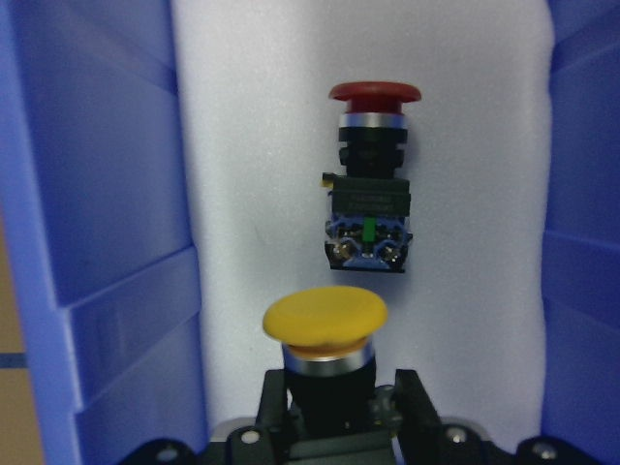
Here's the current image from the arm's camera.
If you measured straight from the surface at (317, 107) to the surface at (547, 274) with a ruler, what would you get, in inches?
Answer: Somewhere around 5.3 inches.
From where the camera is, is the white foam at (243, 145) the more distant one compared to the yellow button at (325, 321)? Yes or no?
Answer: Yes
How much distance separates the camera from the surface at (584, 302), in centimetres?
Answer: About 18.4 centimetres from the camera.
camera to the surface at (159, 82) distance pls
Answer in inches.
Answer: Maybe 7.6 inches.
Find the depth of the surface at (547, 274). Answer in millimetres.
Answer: About 211 millimetres from the camera.
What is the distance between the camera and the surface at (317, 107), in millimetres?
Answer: I'd estimate 212 millimetres.
